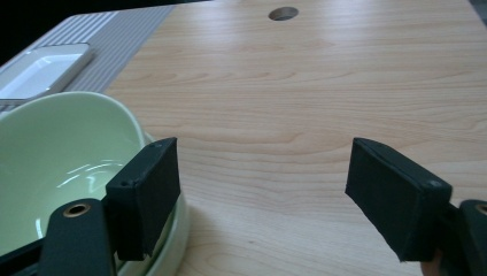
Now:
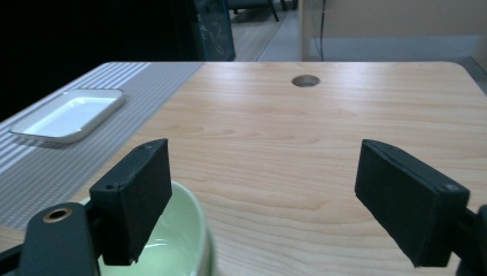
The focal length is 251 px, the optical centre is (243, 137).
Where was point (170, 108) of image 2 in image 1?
[142, 58]
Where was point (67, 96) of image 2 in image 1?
[31, 55]
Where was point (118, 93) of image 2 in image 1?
[86, 48]
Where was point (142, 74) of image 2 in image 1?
[111, 24]
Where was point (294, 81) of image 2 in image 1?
[271, 15]
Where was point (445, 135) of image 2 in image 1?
[425, 56]
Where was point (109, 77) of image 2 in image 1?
[76, 31]
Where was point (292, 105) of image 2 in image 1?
[268, 41]
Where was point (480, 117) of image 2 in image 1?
[465, 33]
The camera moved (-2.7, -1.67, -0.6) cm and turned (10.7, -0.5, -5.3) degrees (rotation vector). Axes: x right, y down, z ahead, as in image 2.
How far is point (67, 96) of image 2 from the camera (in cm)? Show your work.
In image 1: (31, 55)
Lens distortion: small
Corrected for the turn = (31, 55) rotated by (-10.7, 0.5, 5.3) degrees = (51, 87)
Parallax in x = 51 − 67 = -16 px
Pixels from centre = 51 − 243 = -192 px
Depth = (focal length × move right − pixels from centre × move ahead) / parallax = (251 × (-2.7) − (-192) × (-0.6)) / (-16) = (-677.7 − 115.2) / (-16) = -792.9 / (-16) = 49.6 cm
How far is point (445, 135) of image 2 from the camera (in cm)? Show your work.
In image 1: (425, 56)
Lens distortion: small
Corrected for the turn = (425, 56) rotated by (-10.7, 0.5, 5.3) degrees = (426, 121)
Parallax in x = 426 − 445 = -19 px
Pixels from centre = 426 − 243 = 183 px
Depth = (focal length × move right − pixels from centre × move ahead) / parallax = (251 × (-2.7) − 183 × (-0.6)) / (-19) = (-677.7 − (-109.8)) / (-19) = -567.9 / (-19) = 29.9 cm
